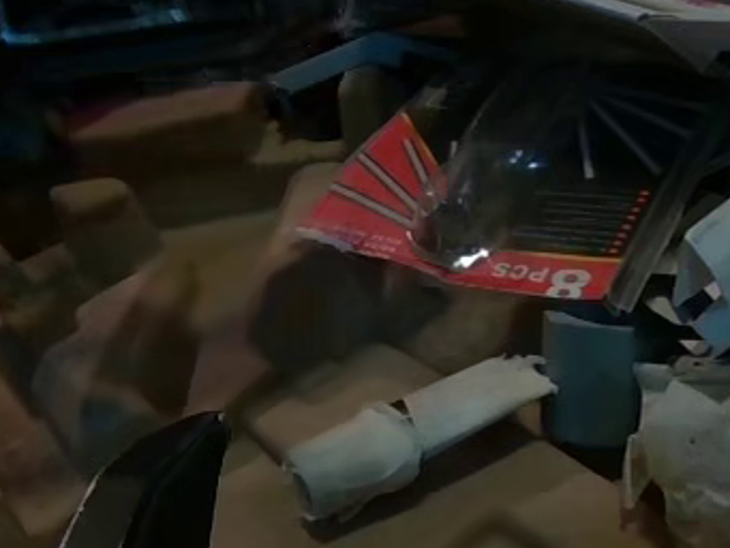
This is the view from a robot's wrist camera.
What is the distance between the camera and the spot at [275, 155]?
Its depth is about 33.4 centimetres.
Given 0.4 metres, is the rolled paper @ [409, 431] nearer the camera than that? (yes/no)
yes
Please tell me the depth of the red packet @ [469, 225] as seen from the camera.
About 23.5 centimetres.
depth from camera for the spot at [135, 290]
It's 28.0 centimetres away.
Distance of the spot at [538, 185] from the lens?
Close to 24.1 centimetres.
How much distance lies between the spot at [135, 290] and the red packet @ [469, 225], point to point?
roughly 11.3 centimetres
